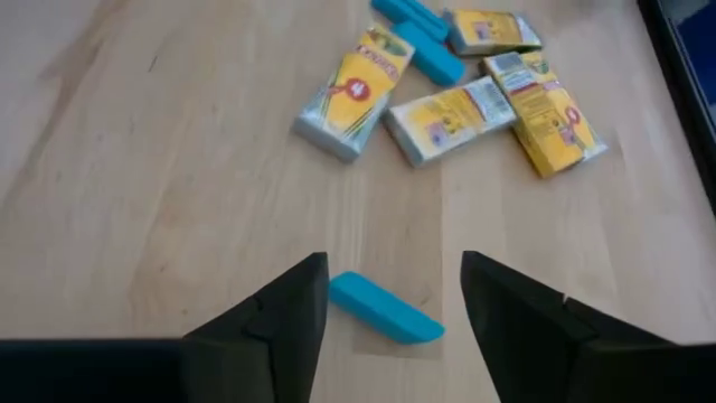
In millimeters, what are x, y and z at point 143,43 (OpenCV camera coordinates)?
(-110, -81, 182)

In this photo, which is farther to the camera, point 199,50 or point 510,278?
point 199,50

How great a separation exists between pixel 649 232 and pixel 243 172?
1.056 ft

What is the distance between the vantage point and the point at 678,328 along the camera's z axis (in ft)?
0.863

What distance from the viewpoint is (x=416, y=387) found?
16.9 centimetres

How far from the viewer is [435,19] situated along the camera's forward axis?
0.267 meters

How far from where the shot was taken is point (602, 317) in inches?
2.57

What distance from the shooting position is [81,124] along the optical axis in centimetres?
15.5

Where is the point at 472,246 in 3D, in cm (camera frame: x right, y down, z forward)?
(6.7, 2.6, 21.5)

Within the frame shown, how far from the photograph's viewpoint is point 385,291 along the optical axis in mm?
165

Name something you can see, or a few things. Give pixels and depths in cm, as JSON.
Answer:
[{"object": "light-blue eraser", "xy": [385, 310], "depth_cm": 16.0}]

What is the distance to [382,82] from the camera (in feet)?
0.706

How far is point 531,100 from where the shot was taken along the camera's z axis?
26.6 cm

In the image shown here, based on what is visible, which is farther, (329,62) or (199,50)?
(329,62)

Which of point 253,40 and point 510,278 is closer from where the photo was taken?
point 510,278

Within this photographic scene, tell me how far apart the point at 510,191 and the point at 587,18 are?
305mm

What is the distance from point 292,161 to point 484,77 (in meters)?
0.162
